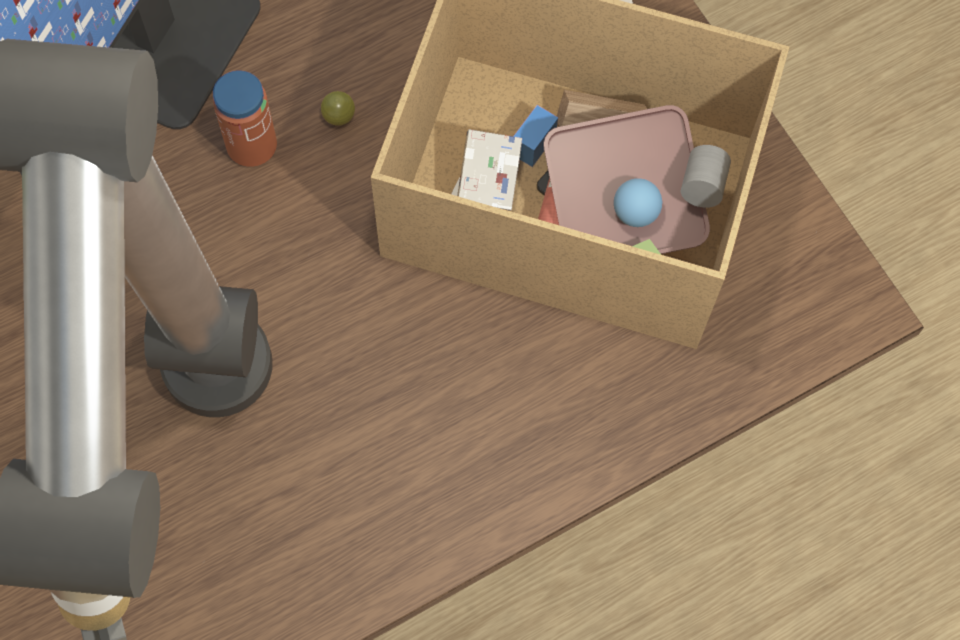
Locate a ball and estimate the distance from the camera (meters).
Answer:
(637,202), 1.856 meters

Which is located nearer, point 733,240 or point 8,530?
point 8,530

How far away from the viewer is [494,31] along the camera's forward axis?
1.99m

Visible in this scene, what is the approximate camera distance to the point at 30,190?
120.3 cm

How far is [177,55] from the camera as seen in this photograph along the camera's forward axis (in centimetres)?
206.5

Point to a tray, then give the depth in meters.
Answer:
[617, 160], 1.917 meters

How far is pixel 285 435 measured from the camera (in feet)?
6.22

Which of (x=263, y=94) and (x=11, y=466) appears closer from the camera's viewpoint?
(x=11, y=466)

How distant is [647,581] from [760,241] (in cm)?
94.6

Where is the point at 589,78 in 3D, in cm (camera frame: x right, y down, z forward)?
(13.7, -30.2, 202.5)

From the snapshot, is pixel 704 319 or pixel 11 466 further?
pixel 704 319

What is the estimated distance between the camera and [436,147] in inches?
79.93

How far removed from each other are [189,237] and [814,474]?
1613 mm

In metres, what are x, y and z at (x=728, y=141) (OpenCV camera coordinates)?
(0.313, -0.225, 2.037)

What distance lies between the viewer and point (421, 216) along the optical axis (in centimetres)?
183.0

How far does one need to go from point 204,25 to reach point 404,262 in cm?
41.9

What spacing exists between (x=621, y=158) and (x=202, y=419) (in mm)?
583

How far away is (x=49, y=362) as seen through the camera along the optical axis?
120.8 centimetres

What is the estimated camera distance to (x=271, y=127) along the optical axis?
6.476ft
